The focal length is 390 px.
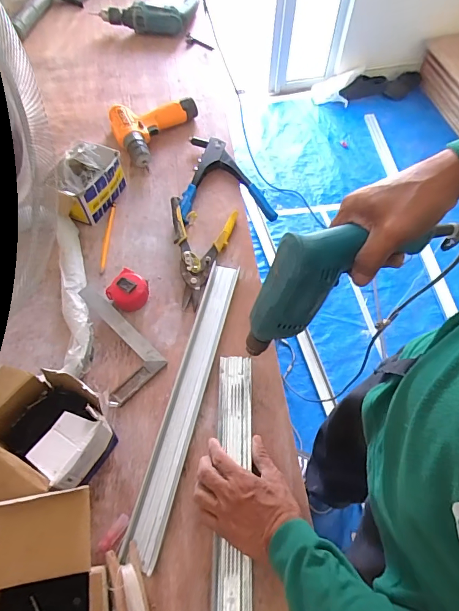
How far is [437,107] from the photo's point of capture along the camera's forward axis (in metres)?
1.973

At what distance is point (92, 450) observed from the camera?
1.635 feet

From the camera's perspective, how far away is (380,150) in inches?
75.61

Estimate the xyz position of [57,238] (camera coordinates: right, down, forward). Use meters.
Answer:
(-0.317, -0.124, 0.726)

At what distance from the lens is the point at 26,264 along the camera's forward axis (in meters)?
0.717

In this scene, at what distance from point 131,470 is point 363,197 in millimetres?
473

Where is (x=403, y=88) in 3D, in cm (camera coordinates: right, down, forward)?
(92.5, -115.6, 208.8)

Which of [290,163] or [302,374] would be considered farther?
[290,163]

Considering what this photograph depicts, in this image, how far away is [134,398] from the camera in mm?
614

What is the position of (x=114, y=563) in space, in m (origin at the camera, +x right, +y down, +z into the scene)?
(-0.141, 0.316, 0.482)

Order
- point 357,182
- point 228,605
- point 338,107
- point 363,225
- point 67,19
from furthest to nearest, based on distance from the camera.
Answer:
point 338,107 → point 357,182 → point 67,19 → point 228,605 → point 363,225

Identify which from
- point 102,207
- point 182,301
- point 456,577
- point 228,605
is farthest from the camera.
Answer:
point 102,207

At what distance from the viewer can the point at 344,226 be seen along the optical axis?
39.4 cm

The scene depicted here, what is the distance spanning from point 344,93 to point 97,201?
69.75 inches

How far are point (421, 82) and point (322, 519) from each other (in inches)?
85.11

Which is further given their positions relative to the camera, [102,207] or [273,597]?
[102,207]

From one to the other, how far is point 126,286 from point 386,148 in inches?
68.62

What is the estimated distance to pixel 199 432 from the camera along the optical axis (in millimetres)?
592

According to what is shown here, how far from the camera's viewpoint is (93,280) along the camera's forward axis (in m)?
0.716

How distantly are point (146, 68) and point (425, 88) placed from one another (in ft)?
5.399

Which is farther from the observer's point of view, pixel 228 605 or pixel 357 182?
pixel 357 182

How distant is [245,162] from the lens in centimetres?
180.2

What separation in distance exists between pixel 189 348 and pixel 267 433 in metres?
0.183
